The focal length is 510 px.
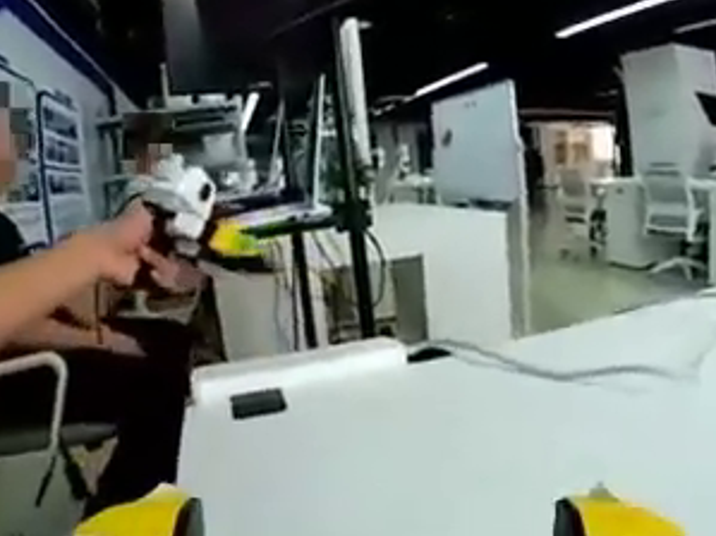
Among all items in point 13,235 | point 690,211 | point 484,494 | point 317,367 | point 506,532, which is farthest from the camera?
point 690,211

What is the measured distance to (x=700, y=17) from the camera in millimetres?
4084

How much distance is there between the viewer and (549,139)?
4.996m

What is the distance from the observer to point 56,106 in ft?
10.648

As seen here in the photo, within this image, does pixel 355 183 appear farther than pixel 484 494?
Yes

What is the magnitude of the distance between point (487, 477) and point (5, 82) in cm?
317.6

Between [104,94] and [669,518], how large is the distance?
5884 millimetres

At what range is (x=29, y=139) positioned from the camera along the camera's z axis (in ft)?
8.830

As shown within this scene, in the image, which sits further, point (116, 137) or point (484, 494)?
point (116, 137)

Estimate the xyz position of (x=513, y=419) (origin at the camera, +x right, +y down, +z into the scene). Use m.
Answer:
(0.123, 0.121, 0.375)

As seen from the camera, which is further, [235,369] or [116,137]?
[116,137]

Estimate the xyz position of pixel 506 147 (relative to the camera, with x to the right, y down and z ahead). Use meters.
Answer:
(0.704, -0.580, 2.288)

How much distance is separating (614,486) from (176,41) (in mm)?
1505

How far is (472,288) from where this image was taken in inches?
80.90

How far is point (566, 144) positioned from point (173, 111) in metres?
4.072

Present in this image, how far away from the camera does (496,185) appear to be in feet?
7.893

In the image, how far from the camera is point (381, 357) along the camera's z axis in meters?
0.517

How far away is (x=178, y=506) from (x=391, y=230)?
2.030 meters

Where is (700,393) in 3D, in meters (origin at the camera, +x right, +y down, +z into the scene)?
(0.293, 0.107, 0.351)

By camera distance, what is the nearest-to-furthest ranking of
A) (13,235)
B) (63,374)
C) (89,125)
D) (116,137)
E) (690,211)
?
(63,374), (13,235), (690,211), (89,125), (116,137)

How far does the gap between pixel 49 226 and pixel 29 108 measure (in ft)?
2.662

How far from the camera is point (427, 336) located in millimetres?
2039

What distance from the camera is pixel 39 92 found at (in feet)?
9.393
